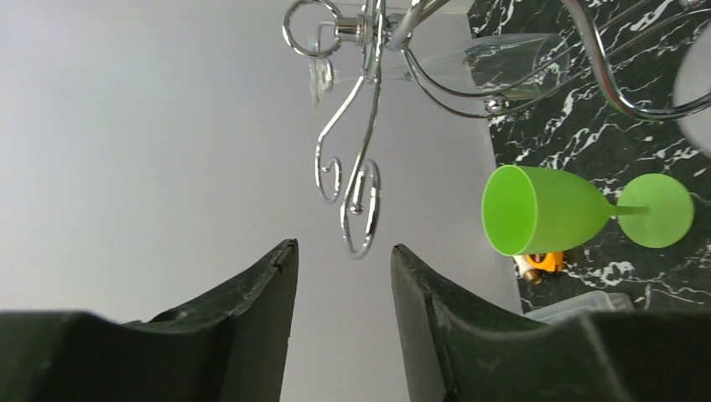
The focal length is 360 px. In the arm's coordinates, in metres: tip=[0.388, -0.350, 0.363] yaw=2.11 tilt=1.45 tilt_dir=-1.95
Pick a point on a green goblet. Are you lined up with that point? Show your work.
Green goblet: at (547, 209)
Spot straight below the gripper: right of the picture
Gap right in the picture ≈ -0.111 m
Gap up in the picture ≈ 0.019 m
Picture right, in the arm's axes = (cos(yaw), sin(yaw)) = (cos(2.11), sin(2.11)) = (-0.513, 0.858)
Picture up, in the arm's axes = (-sin(yaw), cos(yaw)) = (-0.858, -0.513)
Move = gap right × picture right + gap up × picture up = -0.111 × (-0.513, 0.858) + 0.019 × (-0.858, -0.513) = (0.041, -0.105) m
Target = tip + move = (0.388, -0.350) + (0.041, -0.105) = (0.429, -0.455) m
Distance to move = √(0.041² + (-0.105)²) = 0.113 m
Lined up (within 0.02 m)? 0.113 ≥ 0.02, so no
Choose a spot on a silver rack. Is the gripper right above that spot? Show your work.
Silver rack: at (378, 33)
Spot straight below the gripper: right of the picture
Gap right in the picture ≈ -0.026 m
Gap up in the picture ≈ 0.105 m
Picture right, in the arm's axes = (cos(yaw), sin(yaw)) = (cos(2.11), sin(2.11)) = (-0.513, 0.858)
Picture up, in the arm's axes = (-sin(yaw), cos(yaw)) = (-0.858, -0.513)
Move = gap right × picture right + gap up × picture up = -0.026 × (-0.513, 0.858) + 0.105 × (-0.858, -0.513) = (-0.077, -0.076) m
Target = tip + move = (0.388, -0.350) + (-0.077, -0.076) = (0.311, -0.426) m
Distance to move = √((-0.077)² + (-0.076)²) = 0.108 m
Lined up (within 0.02 m)? 0.108 ≥ 0.02, so no
